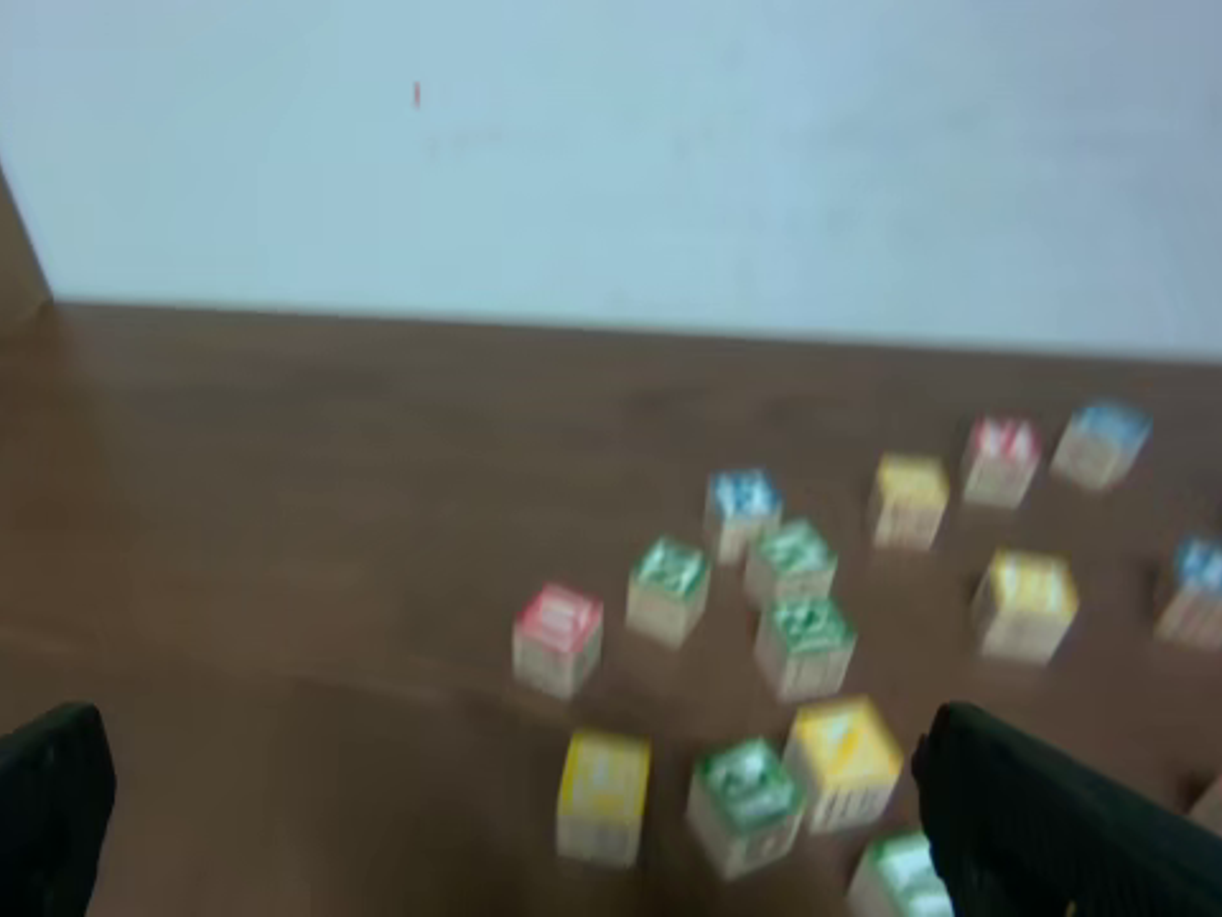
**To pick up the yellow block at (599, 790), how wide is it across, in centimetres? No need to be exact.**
The yellow block at (599, 790): about 3 cm.

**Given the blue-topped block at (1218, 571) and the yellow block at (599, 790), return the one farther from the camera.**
Probably the blue-topped block.

